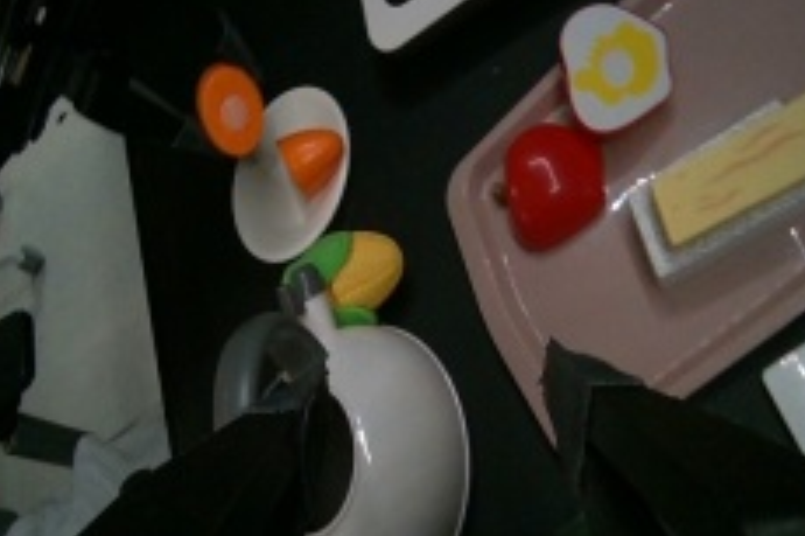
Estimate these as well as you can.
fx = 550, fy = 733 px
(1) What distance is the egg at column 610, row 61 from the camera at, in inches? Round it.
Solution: 11 inches
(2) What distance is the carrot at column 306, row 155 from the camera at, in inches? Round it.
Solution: 15 inches
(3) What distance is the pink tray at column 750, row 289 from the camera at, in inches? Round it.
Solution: 10 inches
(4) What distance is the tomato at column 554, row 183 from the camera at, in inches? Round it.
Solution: 11 inches
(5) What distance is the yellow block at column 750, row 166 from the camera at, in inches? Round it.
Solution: 9 inches
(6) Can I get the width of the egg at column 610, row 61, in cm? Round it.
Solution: 5 centimetres
